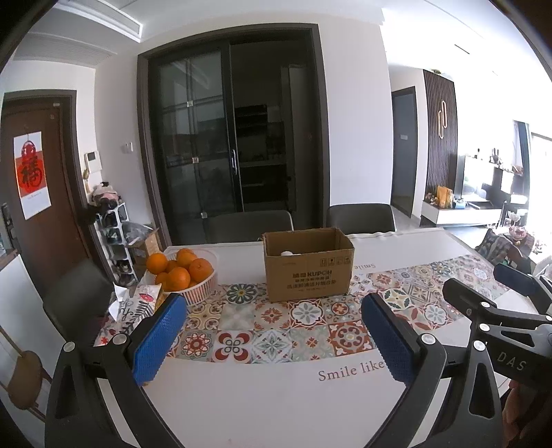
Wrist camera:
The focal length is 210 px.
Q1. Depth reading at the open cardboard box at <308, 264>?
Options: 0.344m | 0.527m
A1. 0.527m

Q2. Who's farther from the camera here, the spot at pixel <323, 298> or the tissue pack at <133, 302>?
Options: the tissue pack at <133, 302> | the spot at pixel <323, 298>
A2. the spot at pixel <323, 298>

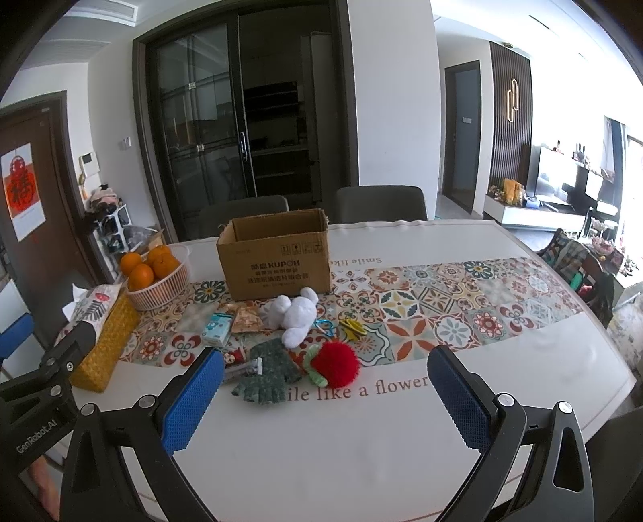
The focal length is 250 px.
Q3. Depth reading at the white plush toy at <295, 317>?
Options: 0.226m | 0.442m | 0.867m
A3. 0.442m

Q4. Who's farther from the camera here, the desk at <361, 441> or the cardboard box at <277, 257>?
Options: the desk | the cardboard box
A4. the cardboard box

